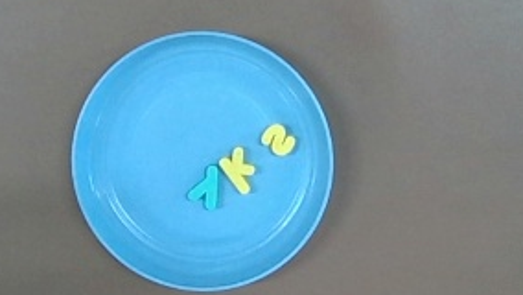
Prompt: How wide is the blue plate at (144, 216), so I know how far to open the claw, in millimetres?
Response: 199 mm

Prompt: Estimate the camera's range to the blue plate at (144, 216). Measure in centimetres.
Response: 55.8 cm

